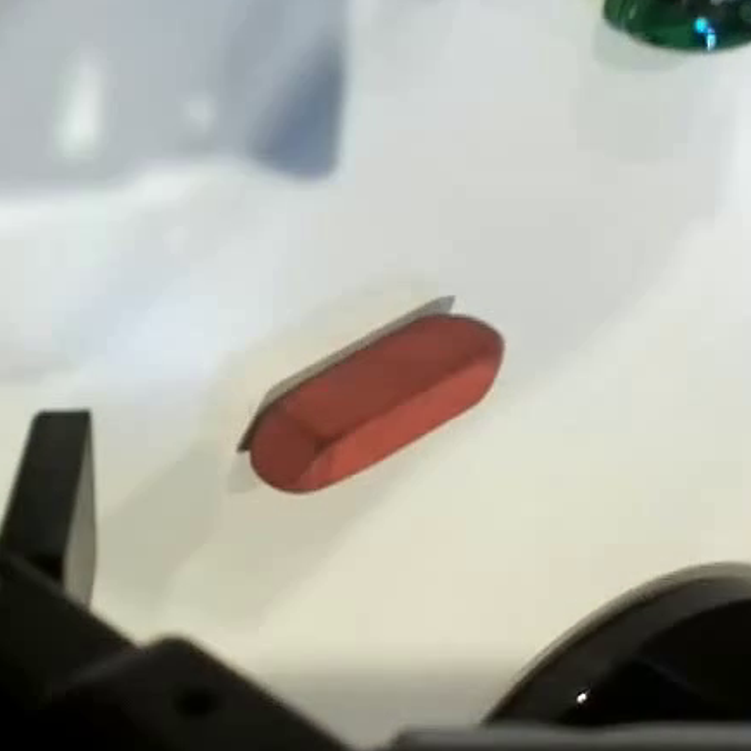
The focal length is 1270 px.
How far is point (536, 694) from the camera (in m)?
0.353
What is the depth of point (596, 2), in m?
0.265
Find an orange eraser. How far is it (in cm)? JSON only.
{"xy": [375, 404], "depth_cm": 25.6}
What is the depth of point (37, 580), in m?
0.116
